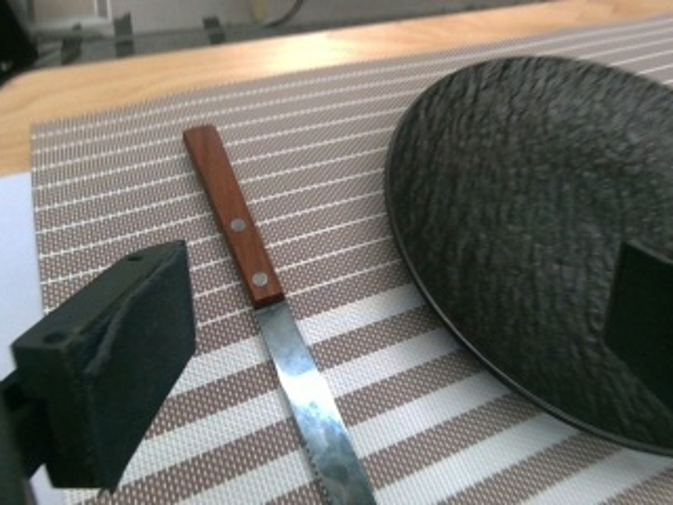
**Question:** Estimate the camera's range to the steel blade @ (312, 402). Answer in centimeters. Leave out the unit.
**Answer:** 17

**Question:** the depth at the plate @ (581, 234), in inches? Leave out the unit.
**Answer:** 8

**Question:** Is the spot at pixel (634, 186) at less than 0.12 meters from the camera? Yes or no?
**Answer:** No

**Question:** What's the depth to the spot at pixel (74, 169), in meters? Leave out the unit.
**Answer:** 0.22

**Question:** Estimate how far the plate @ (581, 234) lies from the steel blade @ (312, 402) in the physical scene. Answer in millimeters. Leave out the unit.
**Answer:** 144

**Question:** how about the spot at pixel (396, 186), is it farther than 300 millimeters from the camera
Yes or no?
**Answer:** No

